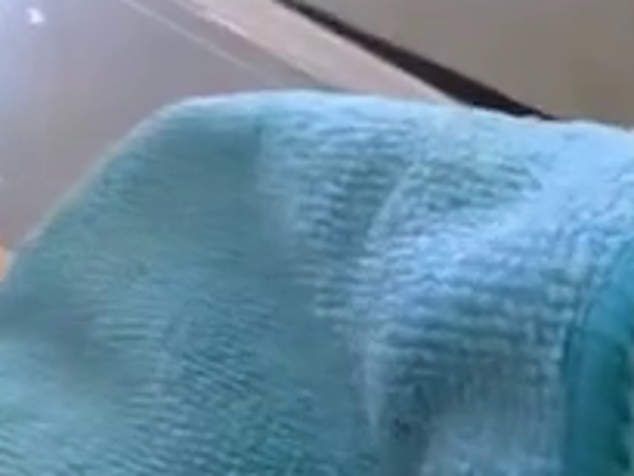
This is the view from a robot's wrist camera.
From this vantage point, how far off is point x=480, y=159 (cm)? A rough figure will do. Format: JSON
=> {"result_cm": 11}
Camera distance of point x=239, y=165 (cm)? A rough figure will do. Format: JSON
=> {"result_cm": 13}
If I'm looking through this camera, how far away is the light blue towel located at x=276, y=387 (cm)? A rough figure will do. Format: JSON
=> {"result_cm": 12}
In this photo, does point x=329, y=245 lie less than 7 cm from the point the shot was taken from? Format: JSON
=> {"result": false}
